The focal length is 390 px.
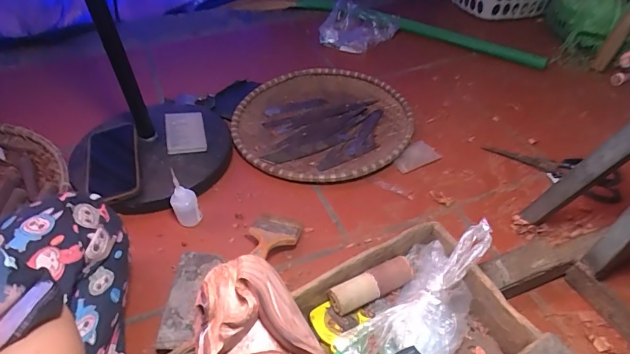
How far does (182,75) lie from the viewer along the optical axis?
39.72 inches

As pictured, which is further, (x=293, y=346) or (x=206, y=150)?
(x=206, y=150)

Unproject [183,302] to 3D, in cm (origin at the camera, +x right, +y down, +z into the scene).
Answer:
(-14.5, 13.9, 43.5)

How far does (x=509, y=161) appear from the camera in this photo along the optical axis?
26.76 inches

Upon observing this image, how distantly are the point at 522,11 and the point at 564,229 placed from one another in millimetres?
727

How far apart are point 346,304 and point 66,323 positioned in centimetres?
24.8

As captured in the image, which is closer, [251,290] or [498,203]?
[251,290]

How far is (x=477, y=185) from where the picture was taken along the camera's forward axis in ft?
2.135

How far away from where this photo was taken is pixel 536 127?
725mm

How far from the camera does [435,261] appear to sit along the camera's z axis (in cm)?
41.7

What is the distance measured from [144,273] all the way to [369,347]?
1.066 feet

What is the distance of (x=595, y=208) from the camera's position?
23.56 inches

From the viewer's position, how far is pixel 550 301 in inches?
19.72

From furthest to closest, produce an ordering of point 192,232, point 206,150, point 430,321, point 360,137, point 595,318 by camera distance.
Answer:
point 360,137
point 206,150
point 192,232
point 595,318
point 430,321

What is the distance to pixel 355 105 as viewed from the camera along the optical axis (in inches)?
31.21

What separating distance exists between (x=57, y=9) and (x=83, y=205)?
3.377ft

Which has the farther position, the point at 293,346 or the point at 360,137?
the point at 360,137

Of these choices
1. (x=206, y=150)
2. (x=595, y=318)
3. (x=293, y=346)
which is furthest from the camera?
(x=206, y=150)

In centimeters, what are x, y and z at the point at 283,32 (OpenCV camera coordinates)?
(-8.3, -37.9, 102.8)

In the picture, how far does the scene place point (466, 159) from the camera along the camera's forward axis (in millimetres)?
688

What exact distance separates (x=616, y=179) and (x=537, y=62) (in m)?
0.374

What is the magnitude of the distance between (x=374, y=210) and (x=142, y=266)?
0.350 meters

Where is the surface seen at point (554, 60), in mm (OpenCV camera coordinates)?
(547, -266, 898)
